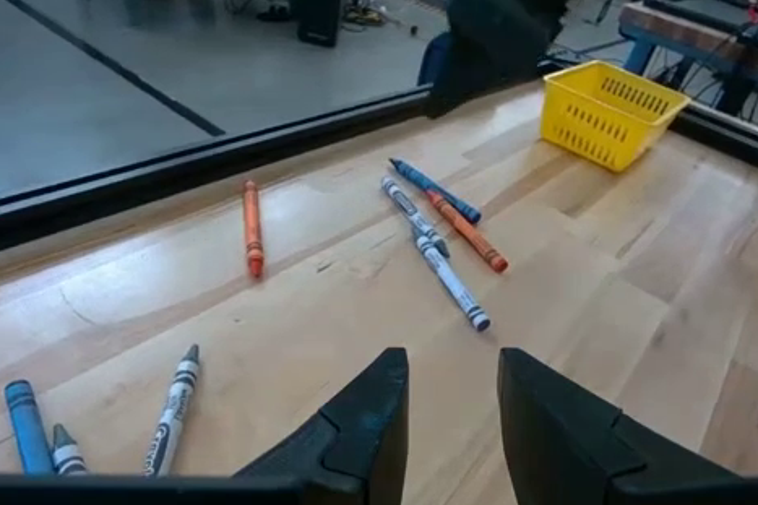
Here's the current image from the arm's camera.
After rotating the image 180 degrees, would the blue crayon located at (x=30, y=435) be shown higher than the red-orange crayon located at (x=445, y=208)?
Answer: yes
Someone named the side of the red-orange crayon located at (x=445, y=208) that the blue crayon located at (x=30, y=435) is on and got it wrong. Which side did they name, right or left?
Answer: right
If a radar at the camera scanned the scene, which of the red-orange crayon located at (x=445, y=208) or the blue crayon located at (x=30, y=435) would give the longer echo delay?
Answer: the red-orange crayon
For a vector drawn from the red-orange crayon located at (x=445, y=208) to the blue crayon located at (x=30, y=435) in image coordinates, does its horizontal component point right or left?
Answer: left
